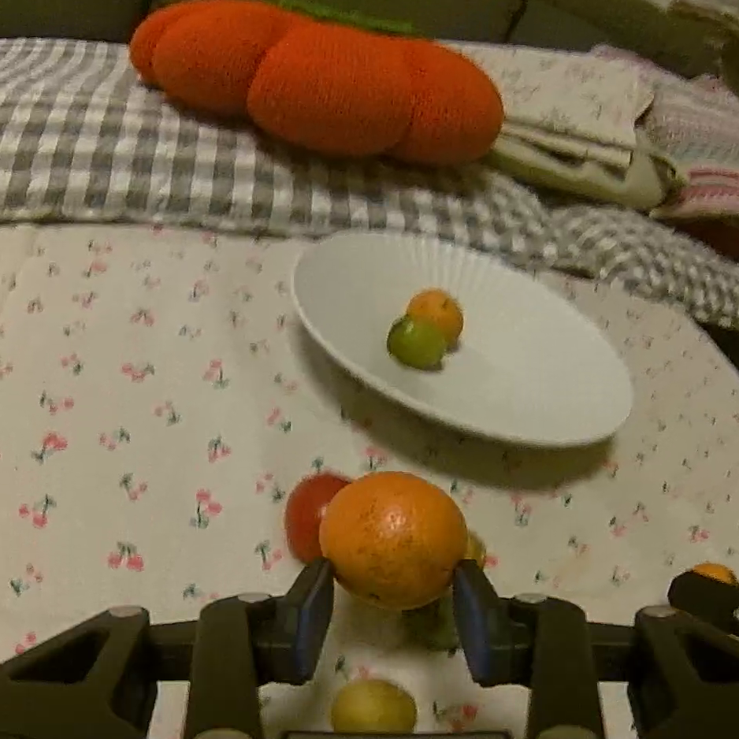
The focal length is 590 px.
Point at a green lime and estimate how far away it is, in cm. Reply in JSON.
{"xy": [417, 343], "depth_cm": 33.0}
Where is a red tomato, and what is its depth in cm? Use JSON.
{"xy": [307, 503], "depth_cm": 21.6}
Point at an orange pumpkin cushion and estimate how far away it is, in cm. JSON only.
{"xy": [338, 90], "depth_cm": 37.8}
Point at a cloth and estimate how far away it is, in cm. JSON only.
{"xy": [23, 432], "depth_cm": 22.4}
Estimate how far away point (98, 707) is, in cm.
6.2
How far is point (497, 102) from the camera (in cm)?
47.4
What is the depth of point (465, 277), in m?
0.406
